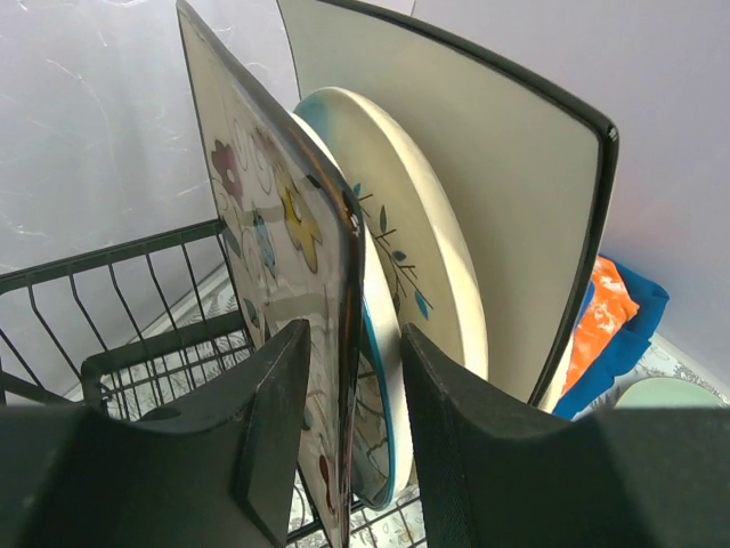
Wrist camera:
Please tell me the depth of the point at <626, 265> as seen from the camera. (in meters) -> Approximately 0.586 m.
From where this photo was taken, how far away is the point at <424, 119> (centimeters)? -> Looks like 17.1 cm.
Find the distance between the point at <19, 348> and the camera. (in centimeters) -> The camera is 40.1 cm from the point at <19, 348>.
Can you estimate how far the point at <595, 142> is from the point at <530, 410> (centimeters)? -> I'd say 6.3 cm.
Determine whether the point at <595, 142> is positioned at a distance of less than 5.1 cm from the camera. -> No
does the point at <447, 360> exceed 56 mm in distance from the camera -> Yes
